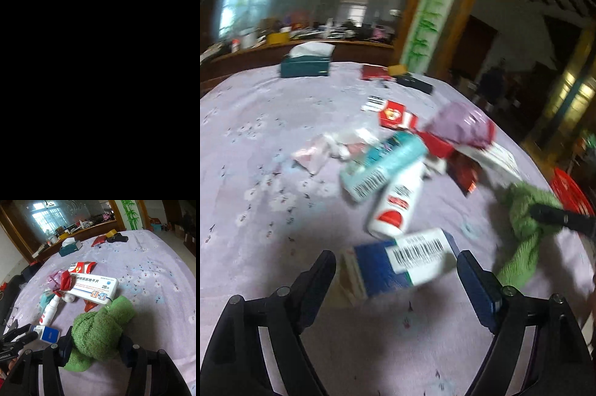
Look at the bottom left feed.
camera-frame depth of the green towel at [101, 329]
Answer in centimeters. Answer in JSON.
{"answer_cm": 9.1}

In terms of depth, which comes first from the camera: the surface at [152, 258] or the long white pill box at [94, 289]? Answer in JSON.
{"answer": "long white pill box at [94, 289]"}

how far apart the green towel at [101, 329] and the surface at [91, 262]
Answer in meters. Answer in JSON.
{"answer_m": 0.277}

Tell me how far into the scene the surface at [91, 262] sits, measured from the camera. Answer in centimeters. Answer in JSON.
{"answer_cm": 31.5}

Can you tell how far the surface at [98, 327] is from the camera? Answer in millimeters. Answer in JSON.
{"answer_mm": 93}

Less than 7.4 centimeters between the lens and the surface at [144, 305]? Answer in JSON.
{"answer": false}

